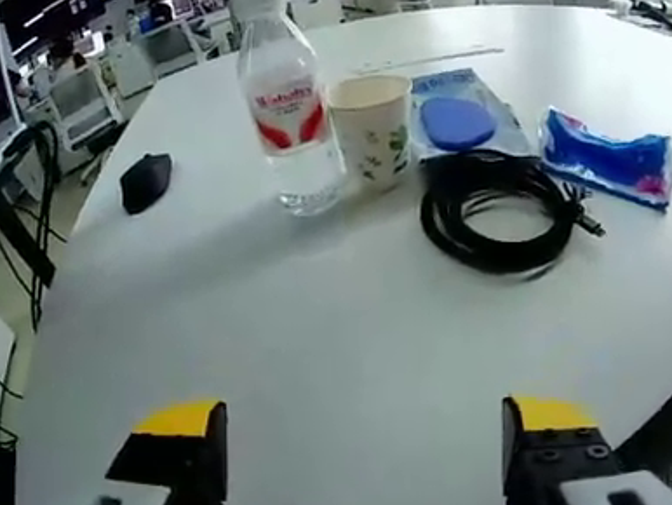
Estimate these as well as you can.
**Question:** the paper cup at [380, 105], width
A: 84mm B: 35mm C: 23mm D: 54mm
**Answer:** D: 54mm

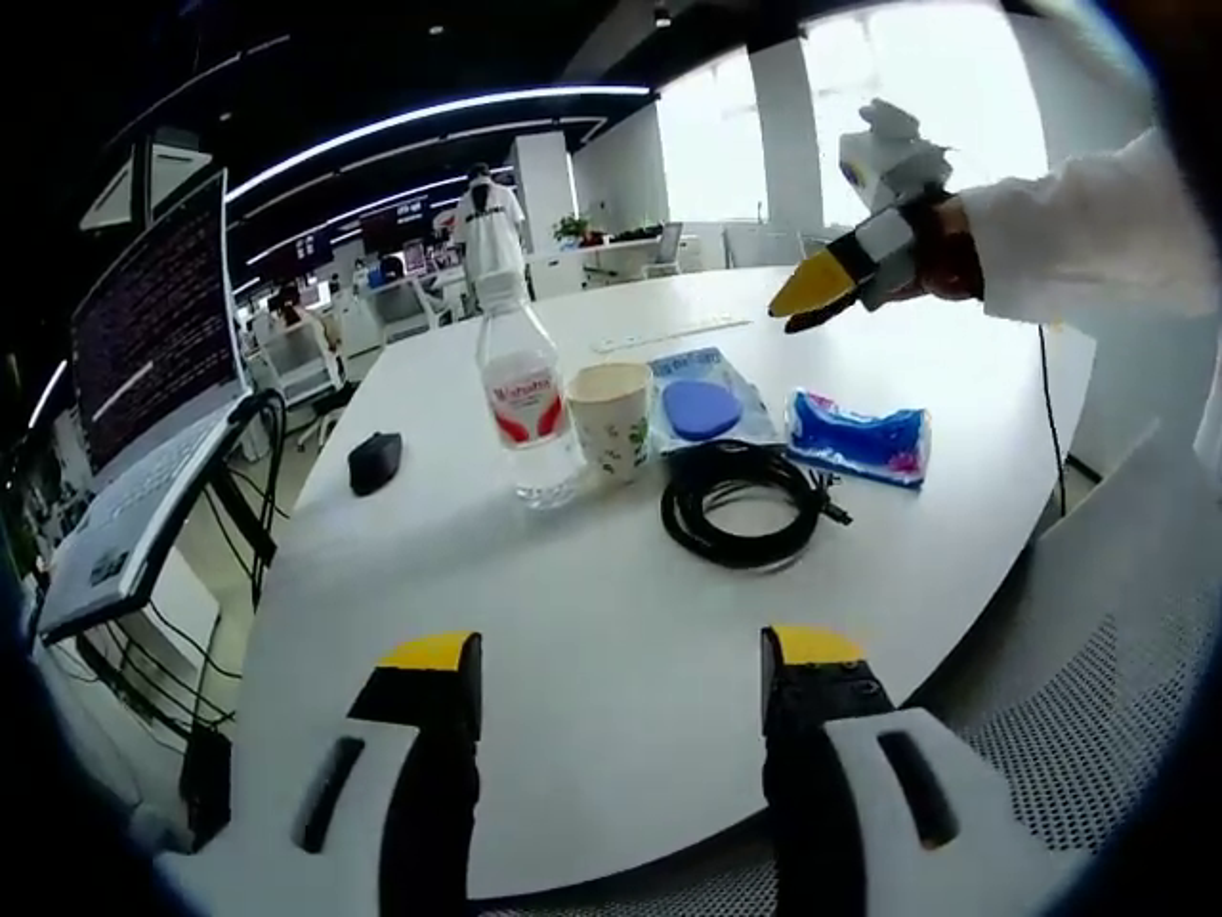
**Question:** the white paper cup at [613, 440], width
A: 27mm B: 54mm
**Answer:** B: 54mm

